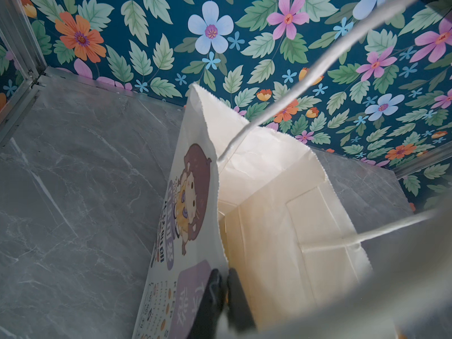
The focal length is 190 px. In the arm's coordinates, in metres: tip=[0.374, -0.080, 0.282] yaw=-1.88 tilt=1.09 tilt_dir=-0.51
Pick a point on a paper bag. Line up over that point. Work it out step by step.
Paper bag: pixel (291, 206)
Going straight down, the gripper lands at: (162, 298)
Gap right in the image: about 0.108 m
Gap up in the image: about 0.079 m
Image right, in the arm's axes = (cos(yaw), sin(yaw)) = (cos(-1.88), sin(-1.88)) = (-0.304, -0.953)
Image up, in the arm's axes = (-sin(yaw), cos(yaw)) = (0.953, -0.304)
Move = gap right * image right + gap up * image up = 0.108 * (-0.304, -0.953) + 0.079 * (0.953, -0.304) = (0.042, -0.127) m
Goal = tip + move = (0.374, -0.080) + (0.042, -0.127) = (0.416, -0.207) m
Length of the move = sqrt(0.042^2 + (-0.127)^2) = 0.134 m
Lined up already (within 0.02 m)? 0.134 >= 0.02, so no
